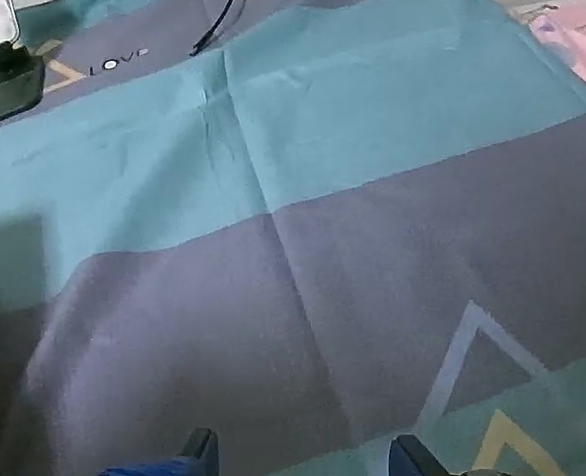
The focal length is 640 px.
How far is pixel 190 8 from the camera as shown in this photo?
0.608 metres

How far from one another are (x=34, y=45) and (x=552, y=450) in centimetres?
62.5

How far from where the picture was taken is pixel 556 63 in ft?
1.448

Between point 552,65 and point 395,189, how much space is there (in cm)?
17.9

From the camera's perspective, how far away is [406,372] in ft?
0.944

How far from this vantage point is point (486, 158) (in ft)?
1.248

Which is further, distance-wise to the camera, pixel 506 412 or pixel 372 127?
pixel 372 127

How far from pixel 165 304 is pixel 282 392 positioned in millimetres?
90

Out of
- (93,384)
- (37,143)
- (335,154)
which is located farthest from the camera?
(37,143)

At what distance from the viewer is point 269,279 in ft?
1.128

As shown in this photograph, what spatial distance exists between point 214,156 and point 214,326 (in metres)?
0.143

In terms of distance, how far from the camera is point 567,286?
303mm

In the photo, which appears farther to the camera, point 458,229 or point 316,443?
point 458,229

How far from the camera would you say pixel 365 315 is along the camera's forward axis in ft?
1.036

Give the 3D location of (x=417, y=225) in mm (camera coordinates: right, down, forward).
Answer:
(69, -7, 352)

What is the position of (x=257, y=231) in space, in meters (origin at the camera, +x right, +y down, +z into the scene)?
(-0.020, -0.004, 0.371)

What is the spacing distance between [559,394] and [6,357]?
29.6cm

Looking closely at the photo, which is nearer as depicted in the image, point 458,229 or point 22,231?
point 458,229

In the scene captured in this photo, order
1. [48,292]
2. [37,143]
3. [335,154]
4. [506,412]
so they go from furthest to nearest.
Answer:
1. [37,143]
2. [335,154]
3. [48,292]
4. [506,412]

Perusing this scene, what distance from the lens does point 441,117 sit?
416mm

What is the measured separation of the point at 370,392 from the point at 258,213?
0.141 meters

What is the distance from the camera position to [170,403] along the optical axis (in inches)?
11.78

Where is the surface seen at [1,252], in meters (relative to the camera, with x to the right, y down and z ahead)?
(-0.200, 0.007, 0.407)
